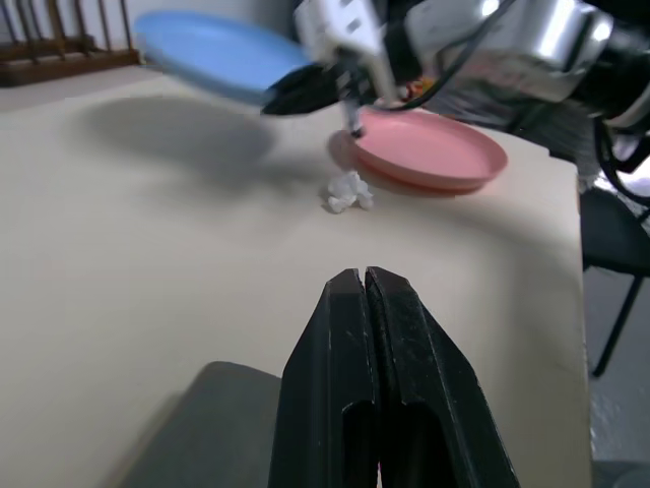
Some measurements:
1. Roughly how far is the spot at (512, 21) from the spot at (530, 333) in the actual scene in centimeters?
Close to 21.2 centimetres.
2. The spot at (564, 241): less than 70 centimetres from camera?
yes
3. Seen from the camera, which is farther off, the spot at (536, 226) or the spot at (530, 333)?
The spot at (536, 226) is farther.
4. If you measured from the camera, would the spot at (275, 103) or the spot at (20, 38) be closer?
The spot at (275, 103) is nearer the lens.
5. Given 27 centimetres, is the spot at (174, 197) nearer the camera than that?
no
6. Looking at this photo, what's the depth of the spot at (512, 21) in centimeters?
About 26.7 centimetres from the camera.
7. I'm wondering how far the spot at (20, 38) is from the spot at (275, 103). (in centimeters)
That's roughly 52.6 centimetres.
